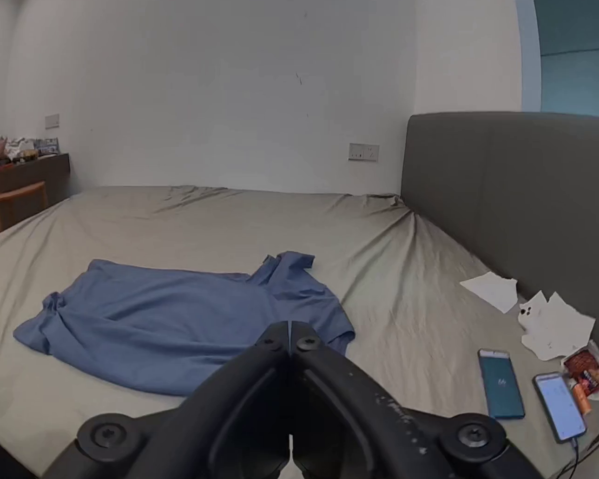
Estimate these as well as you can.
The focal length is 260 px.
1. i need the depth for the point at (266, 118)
1.33m.
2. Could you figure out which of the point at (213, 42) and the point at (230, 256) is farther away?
The point at (213, 42).
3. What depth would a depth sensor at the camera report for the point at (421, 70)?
1.17m.
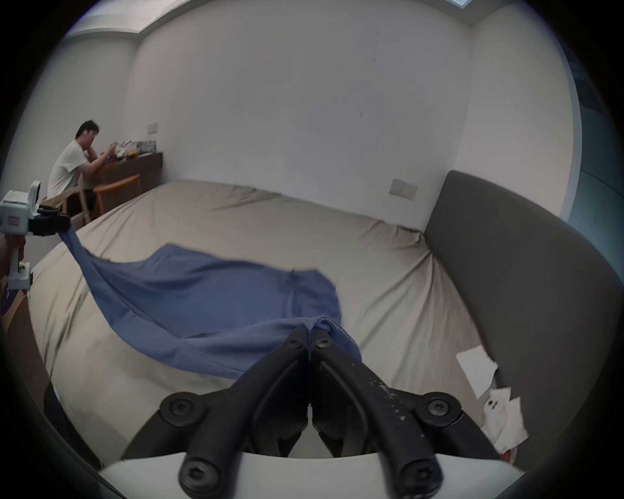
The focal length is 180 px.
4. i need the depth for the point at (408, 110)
0.80m.
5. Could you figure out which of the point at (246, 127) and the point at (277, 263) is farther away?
The point at (246, 127).
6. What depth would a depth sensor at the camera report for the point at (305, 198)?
1.21m.
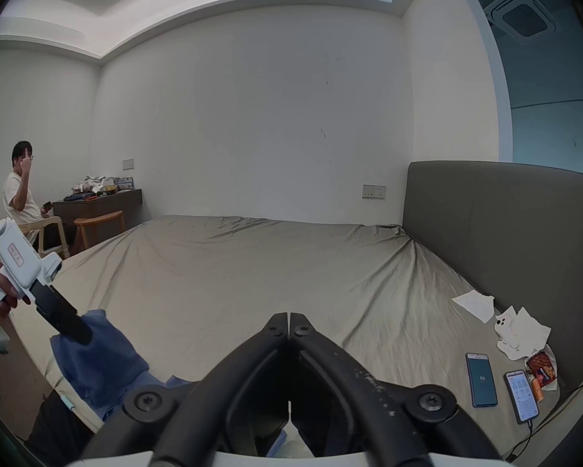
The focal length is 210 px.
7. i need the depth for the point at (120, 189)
1.43m.
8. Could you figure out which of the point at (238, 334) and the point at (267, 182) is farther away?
The point at (267, 182).
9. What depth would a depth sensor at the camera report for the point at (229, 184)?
1.47m.
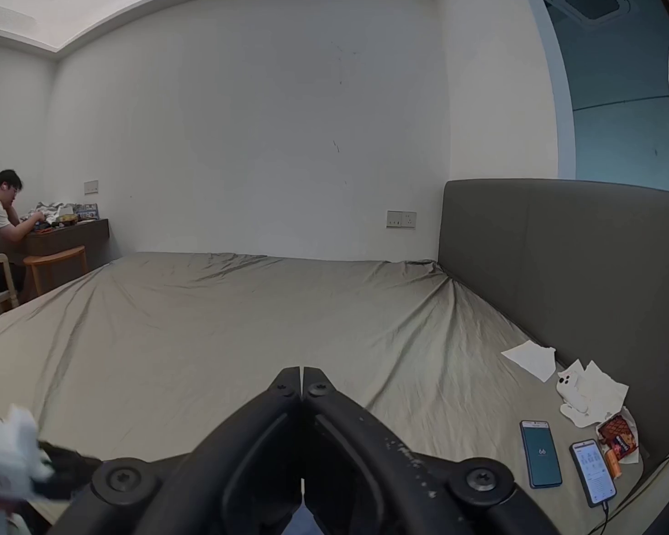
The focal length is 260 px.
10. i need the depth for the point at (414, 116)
1.30m.
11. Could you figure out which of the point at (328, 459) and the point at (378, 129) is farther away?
The point at (378, 129).
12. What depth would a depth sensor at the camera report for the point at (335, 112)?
1.28m.
